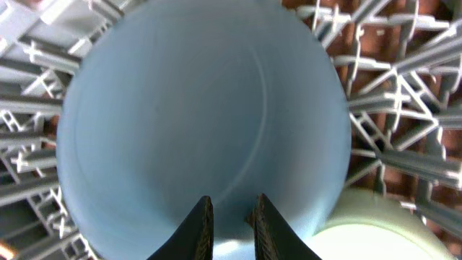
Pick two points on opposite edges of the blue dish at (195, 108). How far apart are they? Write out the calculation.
Actual size: about 17.1 cm
Opposite edges: (58, 130), (349, 130)
Size in pixels = 349 - 58 = 291 px
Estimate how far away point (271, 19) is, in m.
0.123
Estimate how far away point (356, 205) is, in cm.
13.2
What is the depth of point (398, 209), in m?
0.135
